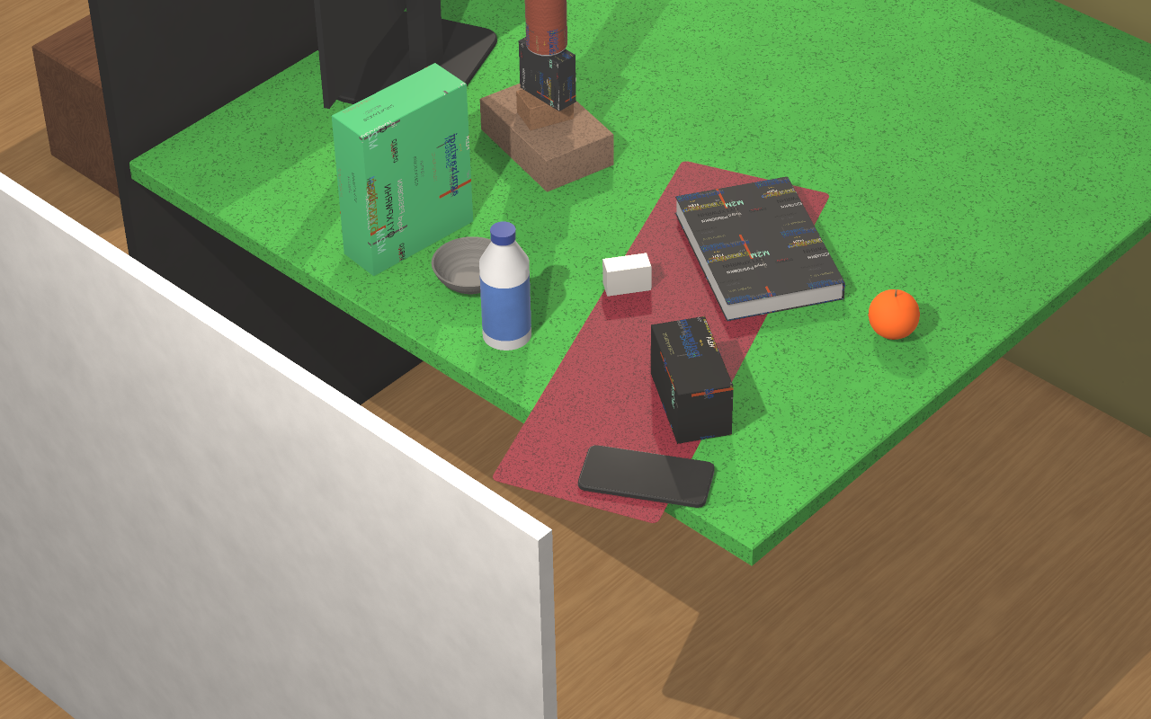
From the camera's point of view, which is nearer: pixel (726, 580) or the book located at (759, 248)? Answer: The book located at (759, 248).
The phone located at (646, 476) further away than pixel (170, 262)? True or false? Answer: False.
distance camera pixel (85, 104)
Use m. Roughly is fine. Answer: About 4.5 m.
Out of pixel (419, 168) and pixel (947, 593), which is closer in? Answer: Pixel (419, 168).
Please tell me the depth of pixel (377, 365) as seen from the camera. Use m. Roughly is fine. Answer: About 4.2 m.
